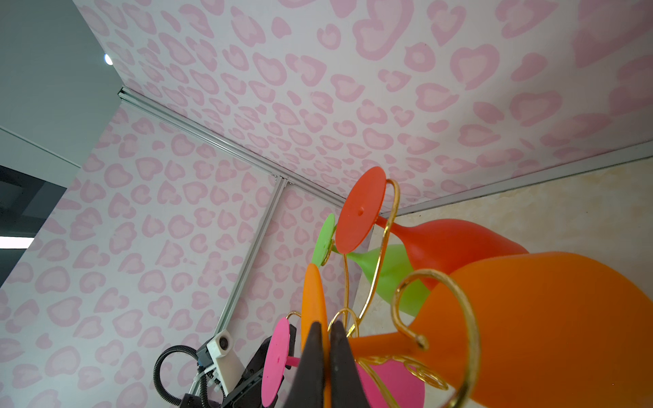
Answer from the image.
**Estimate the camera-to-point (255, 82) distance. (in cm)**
50.7 centimeters

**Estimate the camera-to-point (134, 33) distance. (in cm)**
50.8 centimeters

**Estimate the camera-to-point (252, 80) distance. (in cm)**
50.7 centimeters

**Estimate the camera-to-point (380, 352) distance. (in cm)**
11.2 centimeters

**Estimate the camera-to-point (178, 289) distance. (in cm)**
71.2 centimeters

